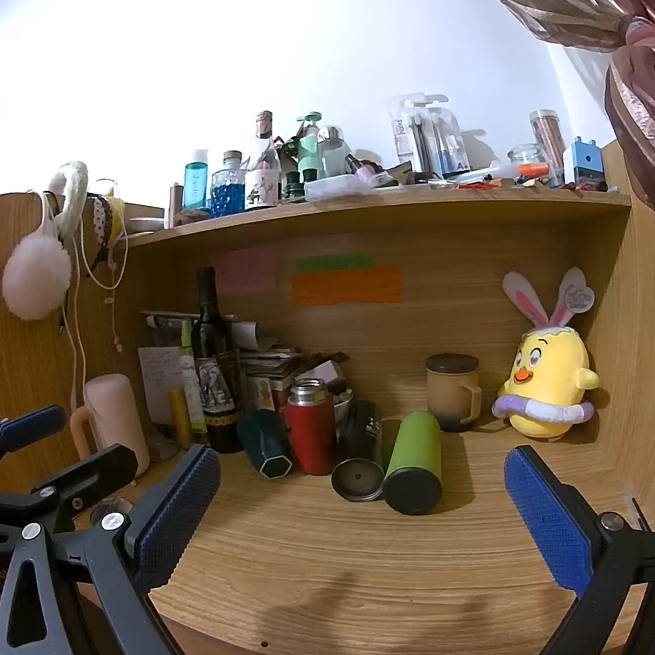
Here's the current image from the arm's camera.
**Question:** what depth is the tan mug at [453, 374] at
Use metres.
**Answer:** Around 0.518 m.

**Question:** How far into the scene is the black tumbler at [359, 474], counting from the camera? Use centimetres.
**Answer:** Around 38.2 cm.

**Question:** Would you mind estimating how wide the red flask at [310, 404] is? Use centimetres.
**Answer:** Around 5.8 cm.

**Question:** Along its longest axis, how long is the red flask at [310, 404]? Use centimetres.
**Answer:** Around 13.1 cm.

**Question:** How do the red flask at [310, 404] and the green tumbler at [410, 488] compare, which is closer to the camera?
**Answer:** The green tumbler.

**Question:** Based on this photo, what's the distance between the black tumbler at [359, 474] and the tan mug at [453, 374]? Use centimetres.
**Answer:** Around 22.8 cm.

